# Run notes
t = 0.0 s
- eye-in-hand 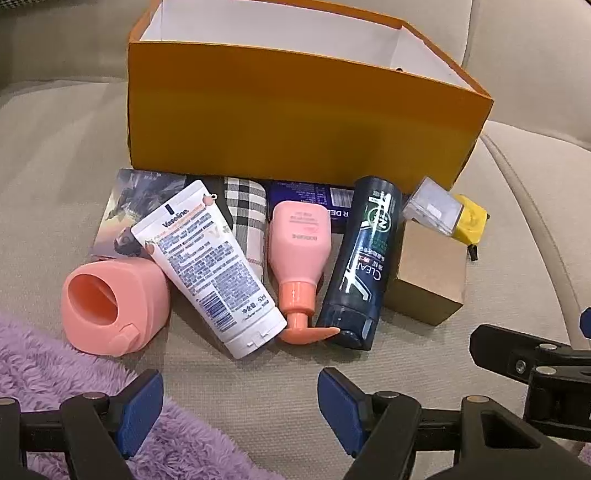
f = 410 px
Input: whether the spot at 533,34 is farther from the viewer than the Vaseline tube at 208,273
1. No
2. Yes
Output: 2
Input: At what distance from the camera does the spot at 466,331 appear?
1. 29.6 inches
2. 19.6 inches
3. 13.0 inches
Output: 3
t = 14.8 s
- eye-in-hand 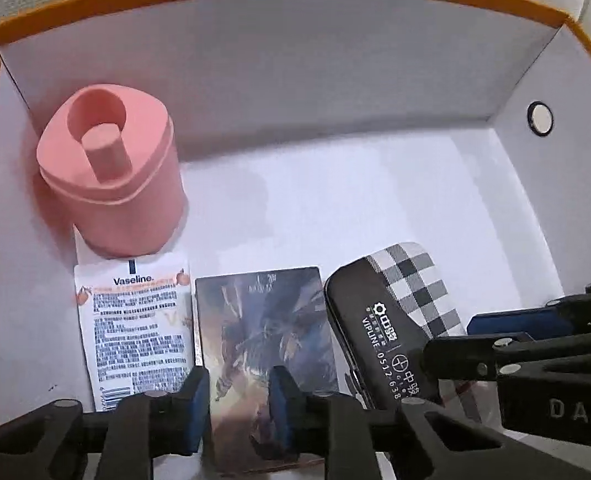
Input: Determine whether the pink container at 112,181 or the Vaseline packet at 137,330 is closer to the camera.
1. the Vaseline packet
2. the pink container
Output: 2
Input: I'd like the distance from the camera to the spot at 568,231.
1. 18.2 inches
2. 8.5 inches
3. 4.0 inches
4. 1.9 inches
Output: 2
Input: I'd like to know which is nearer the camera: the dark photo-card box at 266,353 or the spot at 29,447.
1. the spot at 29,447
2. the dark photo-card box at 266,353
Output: 1
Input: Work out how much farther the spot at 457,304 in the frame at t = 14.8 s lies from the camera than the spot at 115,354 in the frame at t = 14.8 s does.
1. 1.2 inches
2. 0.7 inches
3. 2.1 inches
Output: 3
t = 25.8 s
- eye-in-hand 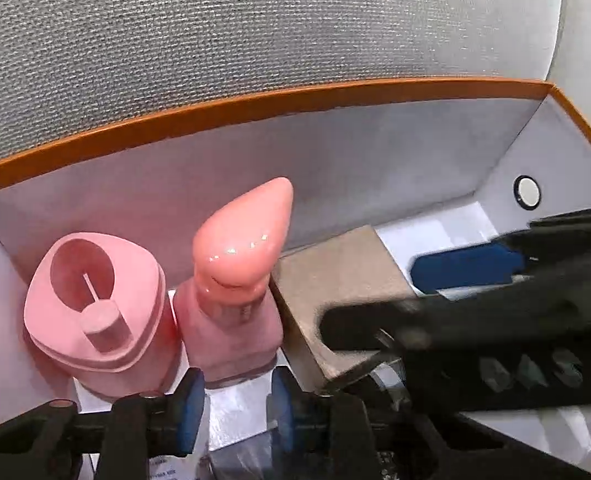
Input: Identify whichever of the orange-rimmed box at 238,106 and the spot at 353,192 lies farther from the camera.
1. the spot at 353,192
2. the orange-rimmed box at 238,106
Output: 1
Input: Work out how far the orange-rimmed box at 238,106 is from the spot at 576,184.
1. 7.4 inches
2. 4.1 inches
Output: 1
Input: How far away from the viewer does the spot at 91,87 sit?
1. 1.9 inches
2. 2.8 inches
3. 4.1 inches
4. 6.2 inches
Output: 4
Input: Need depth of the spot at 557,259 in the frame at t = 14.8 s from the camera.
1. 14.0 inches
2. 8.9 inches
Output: 2
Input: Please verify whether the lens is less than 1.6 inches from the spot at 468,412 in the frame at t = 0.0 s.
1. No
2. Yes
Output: 1
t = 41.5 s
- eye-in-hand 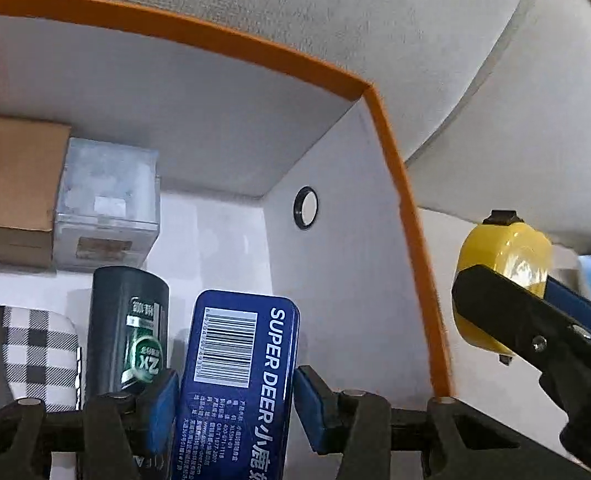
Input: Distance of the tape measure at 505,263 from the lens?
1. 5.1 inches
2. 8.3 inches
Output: 1
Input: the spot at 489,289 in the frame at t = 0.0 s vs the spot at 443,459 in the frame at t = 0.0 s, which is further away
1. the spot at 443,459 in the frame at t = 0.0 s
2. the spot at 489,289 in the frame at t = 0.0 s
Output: 2
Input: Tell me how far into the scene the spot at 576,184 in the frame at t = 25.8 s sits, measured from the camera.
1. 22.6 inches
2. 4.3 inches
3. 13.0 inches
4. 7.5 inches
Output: 4
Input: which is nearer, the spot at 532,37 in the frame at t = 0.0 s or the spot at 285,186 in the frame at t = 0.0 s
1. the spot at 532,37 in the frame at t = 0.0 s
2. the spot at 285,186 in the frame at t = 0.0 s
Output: 2
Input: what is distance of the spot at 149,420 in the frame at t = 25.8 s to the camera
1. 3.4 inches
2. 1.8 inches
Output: 1
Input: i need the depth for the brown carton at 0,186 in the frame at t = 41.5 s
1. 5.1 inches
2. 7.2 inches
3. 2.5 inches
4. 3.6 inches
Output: 1
